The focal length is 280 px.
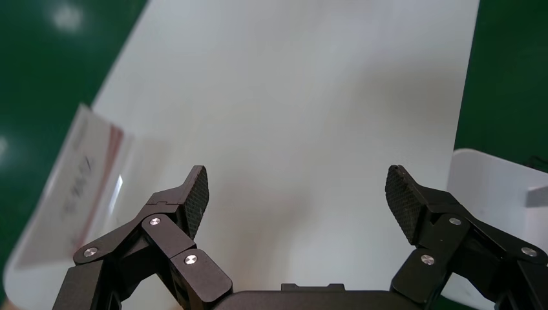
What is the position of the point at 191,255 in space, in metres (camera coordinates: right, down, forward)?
(-0.025, 0.032, 0.087)

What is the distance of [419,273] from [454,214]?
0.141 ft

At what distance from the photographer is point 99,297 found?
80mm

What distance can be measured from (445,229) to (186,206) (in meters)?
0.102

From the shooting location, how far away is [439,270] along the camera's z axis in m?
0.081

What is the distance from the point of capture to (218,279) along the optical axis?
0.078m

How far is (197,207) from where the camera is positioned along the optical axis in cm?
14.0

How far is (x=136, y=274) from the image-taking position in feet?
0.338

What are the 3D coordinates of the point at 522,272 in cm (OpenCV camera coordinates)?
(7.4, 3.5, 8.4)

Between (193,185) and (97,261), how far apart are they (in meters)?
0.052

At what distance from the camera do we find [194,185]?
0.138 metres

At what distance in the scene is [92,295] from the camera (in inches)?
3.02

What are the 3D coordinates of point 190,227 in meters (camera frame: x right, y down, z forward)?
(-0.036, 0.033, 0.126)

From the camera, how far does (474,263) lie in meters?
0.099

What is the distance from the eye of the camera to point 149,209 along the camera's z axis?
115 millimetres
